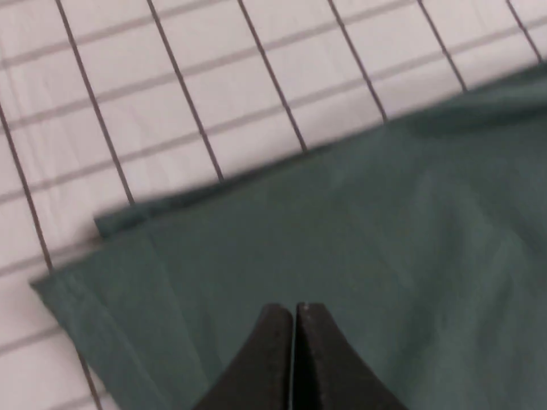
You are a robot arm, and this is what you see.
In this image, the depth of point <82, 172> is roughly 28.1 cm.
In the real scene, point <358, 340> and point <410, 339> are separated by 2.5 cm, point to point.
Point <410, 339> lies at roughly 24.5 cm from the camera.
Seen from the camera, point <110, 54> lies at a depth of 29.9 cm.
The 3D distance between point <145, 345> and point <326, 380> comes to 19.5 cm.
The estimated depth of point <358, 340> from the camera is 24.7 cm.
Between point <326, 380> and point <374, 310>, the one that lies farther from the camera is point <374, 310>.
